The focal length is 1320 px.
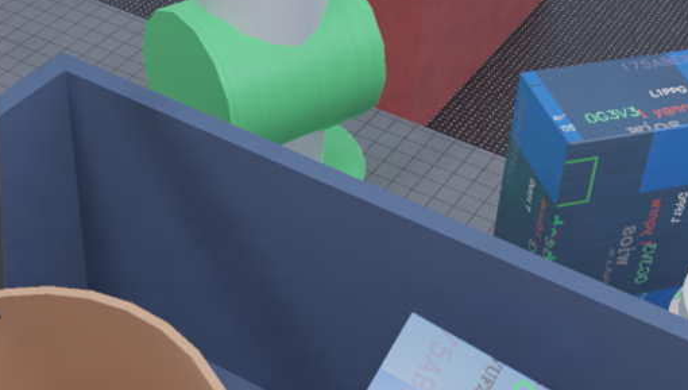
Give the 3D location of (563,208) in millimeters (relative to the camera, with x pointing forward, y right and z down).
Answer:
(672, 112, 7)

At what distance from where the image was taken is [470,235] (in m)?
0.603

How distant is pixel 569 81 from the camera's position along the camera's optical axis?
2.248 ft

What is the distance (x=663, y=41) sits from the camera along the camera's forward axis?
2.255 meters

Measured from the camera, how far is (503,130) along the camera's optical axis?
2.036 metres

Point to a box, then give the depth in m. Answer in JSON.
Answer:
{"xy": [660, 161], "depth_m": 0.672}

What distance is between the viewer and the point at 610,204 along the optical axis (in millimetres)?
681

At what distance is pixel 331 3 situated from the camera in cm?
78.2

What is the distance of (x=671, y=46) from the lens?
2243 millimetres

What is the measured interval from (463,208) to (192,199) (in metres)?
0.250

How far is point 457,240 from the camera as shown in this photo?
1.968 feet

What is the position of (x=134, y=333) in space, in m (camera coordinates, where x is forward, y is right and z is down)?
(0.458, -0.073, 0.048)
